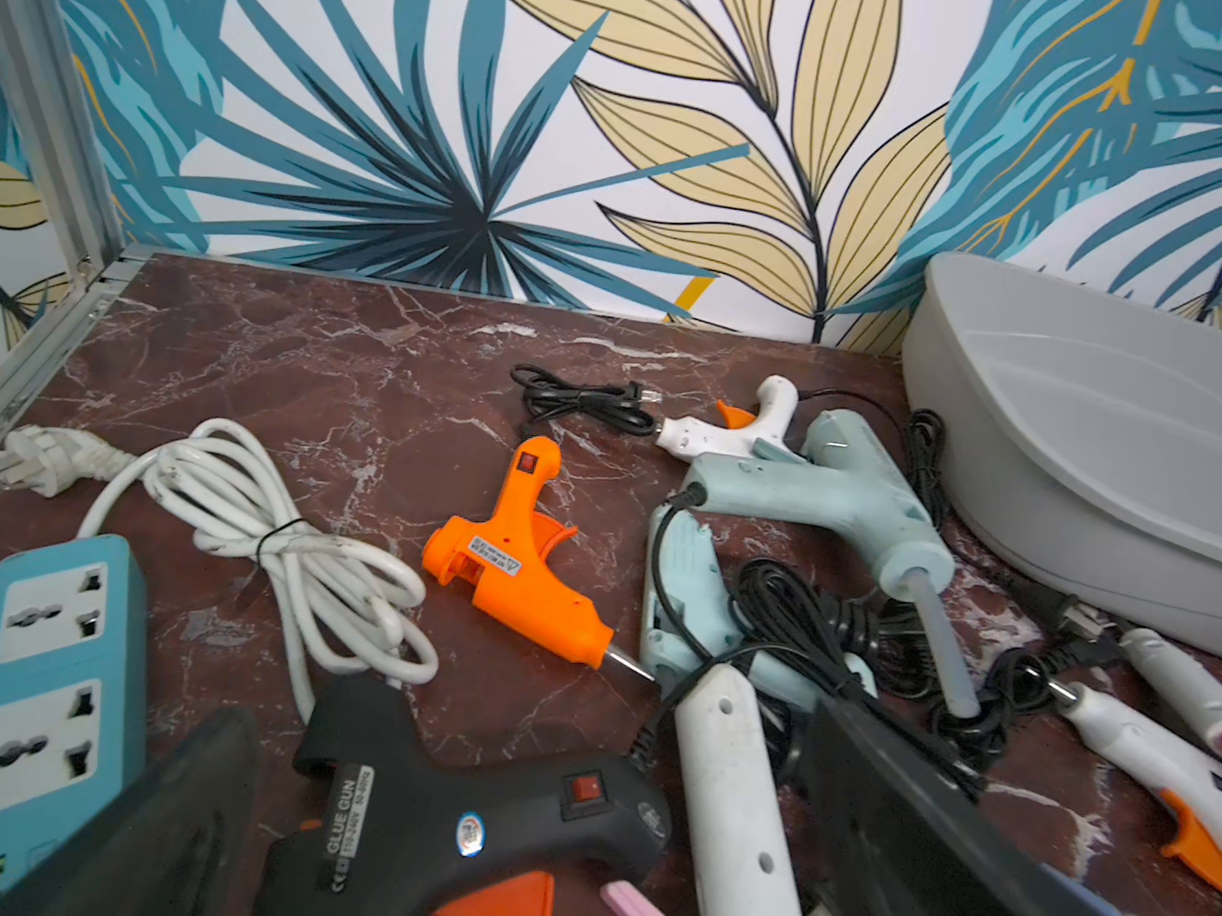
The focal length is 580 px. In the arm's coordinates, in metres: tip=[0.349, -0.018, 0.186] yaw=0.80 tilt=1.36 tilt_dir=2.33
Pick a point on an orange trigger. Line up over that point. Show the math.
Orange trigger: at (1194, 849)
Spot straight below the gripper: below the image
Gap right in the image ≈ 0.357 m
Gap up in the image ≈ 0.044 m
Image right, in the arm's axes = (cos(yaw), sin(yaw)) = (cos(0.80), sin(0.80)) = (0.697, 0.717)
Image up, in the arm's axes = (-sin(yaw), cos(yaw)) = (-0.717, 0.697)
Move = gap right · image right + gap up · image up = 0.357 · (0.697, 0.717) + 0.044 · (-0.717, 0.697) = (0.217, 0.287) m
Goal = tip + move = (0.349, -0.018) + (0.217, 0.287) = (0.566, 0.269) m
Length of the move = √(0.217² + 0.287²) = 0.360 m
Already lined up (within 0.02 m)? 0.360 ≥ 0.02, so no
